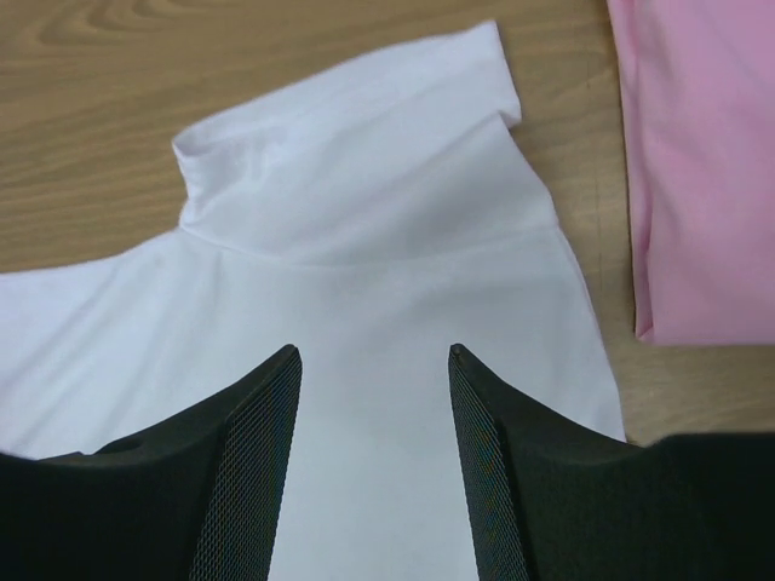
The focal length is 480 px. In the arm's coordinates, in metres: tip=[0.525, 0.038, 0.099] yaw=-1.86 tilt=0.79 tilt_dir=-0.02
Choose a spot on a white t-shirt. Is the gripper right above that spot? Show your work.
White t-shirt: pixel (369, 220)
Going straight down, the gripper lands at: (424, 313)
Gap right in the image ≈ -0.027 m
Gap up in the image ≈ 0.044 m
Image right, in the arm's axes = (cos(yaw), sin(yaw)) = (cos(-1.86), sin(-1.86)) = (-0.285, -0.958)
Image up, in the arm's axes = (-sin(yaw), cos(yaw)) = (0.958, -0.285)
Move = gap right · image right + gap up · image up = -0.027 · (-0.285, -0.958) + 0.044 · (0.958, -0.285) = (0.050, 0.013) m
Target = tip + move = (0.525, 0.038) + (0.050, 0.013) = (0.575, 0.051) m
Distance to move = √(0.050² + 0.013²) = 0.052 m
Lined up (within 0.02 m)? 0.052 ≥ 0.02, so no
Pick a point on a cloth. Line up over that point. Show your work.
Cloth: pixel (695, 63)
Going straight down, the gripper lands at: (424, 313)
Gap right in the image ≈ 0.101 m
Gap up in the image ≈ 0.095 m
Image right, in the arm's axes = (cos(yaw), sin(yaw)) = (cos(-1.86), sin(-1.86)) = (-0.285, -0.958)
Image up, in the arm's axes = (-sin(yaw), cos(yaw)) = (0.958, -0.285)
Move = gap right · image right + gap up · image up = 0.101 · (-0.285, -0.958) + 0.095 · (0.958, -0.285) = (0.062, -0.124) m
Target = tip + move = (0.525, 0.038) + (0.062, -0.124) = (0.587, -0.086) m
Distance to move = √(0.062² + (-0.124)²) = 0.139 m
Already lined up (within 0.02 m)? 0.139 ≥ 0.02, so no
